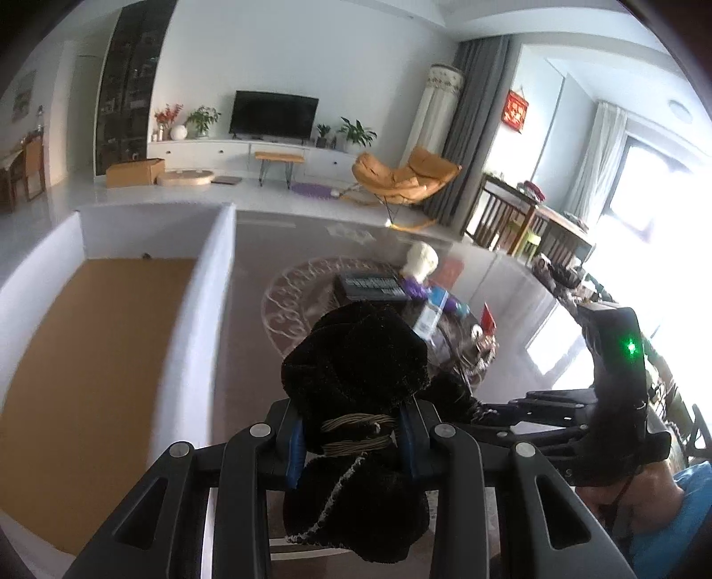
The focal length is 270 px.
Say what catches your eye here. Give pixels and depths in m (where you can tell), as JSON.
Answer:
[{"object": "black glove", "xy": [356, 356], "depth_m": 0.102}, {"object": "white box", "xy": [196, 311]}]

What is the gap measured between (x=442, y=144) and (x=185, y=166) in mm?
2793

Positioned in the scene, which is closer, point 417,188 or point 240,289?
point 240,289

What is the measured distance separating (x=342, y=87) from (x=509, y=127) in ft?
5.964

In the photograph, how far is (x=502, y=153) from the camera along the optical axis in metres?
2.273

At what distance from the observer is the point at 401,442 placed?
83 mm

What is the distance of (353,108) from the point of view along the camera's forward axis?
2.384 metres

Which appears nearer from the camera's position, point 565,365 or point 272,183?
point 565,365

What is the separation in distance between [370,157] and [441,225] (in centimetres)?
108.5

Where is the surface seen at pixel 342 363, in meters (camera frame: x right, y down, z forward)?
(-0.002, 0.020, 0.101)

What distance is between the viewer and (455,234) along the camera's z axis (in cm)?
261.4

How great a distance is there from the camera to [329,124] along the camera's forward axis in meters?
2.468

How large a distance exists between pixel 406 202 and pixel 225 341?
82.39 inches

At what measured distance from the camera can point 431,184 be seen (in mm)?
2195

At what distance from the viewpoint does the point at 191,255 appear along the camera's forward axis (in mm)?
413

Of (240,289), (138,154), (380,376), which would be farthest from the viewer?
(138,154)

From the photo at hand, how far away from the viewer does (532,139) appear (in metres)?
2.180

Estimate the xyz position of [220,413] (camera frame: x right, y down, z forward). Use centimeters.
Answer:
(-12.9, 10.5, 24.2)
